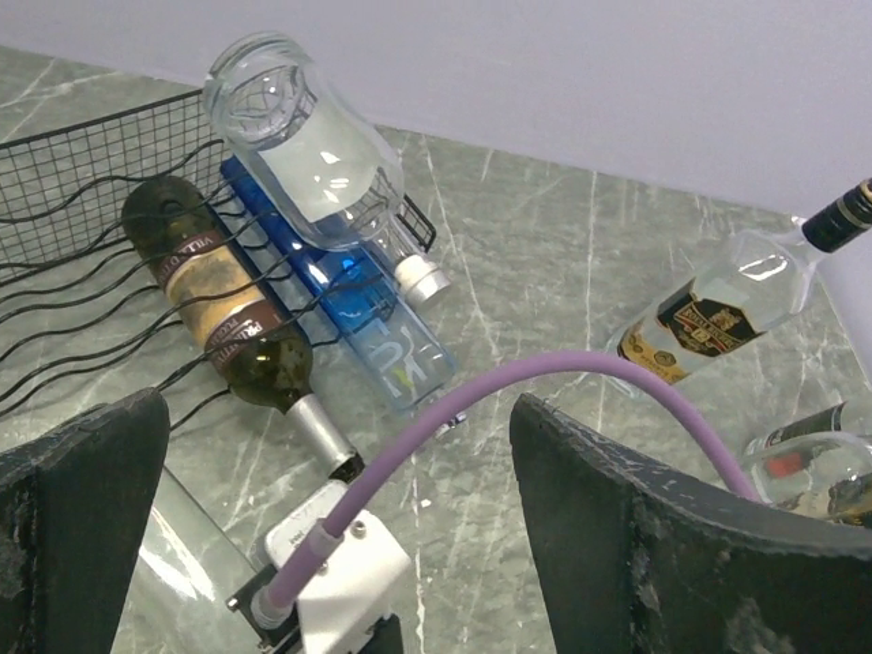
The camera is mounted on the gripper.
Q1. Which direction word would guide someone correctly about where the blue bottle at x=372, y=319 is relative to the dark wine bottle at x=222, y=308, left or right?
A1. right

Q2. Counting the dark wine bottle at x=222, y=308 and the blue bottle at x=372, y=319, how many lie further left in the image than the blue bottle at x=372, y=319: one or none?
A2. one

